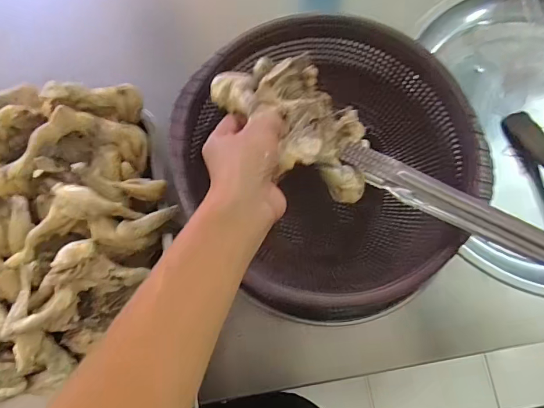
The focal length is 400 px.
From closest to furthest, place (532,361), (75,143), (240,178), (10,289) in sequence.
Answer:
(240,178)
(10,289)
(75,143)
(532,361)

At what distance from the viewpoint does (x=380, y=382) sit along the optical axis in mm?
1294

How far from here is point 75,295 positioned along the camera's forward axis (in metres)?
0.404

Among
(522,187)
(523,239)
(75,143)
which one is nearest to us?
(523,239)

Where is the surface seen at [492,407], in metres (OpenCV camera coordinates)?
(0.715, 0.658, 1.295)

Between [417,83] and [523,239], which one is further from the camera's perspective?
[417,83]

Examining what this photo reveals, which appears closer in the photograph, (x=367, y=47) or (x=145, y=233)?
(x=145, y=233)

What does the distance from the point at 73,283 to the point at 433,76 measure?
17.60 inches

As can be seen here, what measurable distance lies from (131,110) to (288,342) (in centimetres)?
57.4

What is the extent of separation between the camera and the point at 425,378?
1334mm

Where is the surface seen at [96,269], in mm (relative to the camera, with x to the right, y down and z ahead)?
(-174, 66, 400)

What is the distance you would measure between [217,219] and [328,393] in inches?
50.97

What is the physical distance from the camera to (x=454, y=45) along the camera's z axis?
687 mm

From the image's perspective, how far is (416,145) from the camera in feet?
1.677

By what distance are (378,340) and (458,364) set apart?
72.8cm

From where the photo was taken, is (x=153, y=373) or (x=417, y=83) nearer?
(x=153, y=373)

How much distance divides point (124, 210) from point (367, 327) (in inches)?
22.96

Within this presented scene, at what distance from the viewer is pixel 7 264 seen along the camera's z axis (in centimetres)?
39.6

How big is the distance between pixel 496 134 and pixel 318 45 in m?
0.333

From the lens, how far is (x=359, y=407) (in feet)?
4.439

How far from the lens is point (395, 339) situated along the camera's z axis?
0.780m

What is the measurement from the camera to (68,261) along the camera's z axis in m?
0.376

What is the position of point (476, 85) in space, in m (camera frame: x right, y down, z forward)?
(0.332, -0.192, 0.648)
